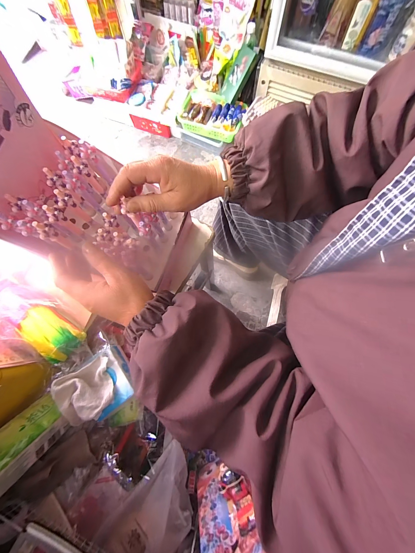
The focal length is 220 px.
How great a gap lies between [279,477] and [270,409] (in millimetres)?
54

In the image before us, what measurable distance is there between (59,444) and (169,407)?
0.38 metres

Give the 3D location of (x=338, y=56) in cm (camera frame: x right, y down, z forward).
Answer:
(47.3, -79.3, 77.5)

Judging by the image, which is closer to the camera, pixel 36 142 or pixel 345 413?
pixel 345 413

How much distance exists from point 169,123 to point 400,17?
0.85 metres

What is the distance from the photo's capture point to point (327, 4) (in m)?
0.75

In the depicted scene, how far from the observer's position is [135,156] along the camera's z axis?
1.17 meters

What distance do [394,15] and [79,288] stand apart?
1200mm

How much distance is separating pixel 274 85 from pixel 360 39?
290mm

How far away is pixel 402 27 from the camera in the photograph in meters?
0.70

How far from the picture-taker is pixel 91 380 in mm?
430

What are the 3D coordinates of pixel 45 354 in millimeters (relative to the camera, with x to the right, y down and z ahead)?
(-308, 148, 409)

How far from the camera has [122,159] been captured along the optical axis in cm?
119.1

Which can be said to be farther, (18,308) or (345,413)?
(18,308)

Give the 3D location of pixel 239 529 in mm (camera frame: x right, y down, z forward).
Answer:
(48, 379, 322)

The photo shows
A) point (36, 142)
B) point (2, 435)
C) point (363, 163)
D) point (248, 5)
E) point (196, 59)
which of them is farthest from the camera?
point (196, 59)

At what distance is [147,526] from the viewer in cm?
38.8

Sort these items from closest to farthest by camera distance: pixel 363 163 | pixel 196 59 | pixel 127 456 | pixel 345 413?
pixel 345 413, pixel 363 163, pixel 127 456, pixel 196 59

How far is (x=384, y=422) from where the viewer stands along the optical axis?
0.13 metres

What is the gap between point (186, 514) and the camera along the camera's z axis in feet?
1.34

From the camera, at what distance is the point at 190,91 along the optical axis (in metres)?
0.98

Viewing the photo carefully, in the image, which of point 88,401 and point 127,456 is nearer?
point 88,401

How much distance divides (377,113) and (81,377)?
1.965 ft
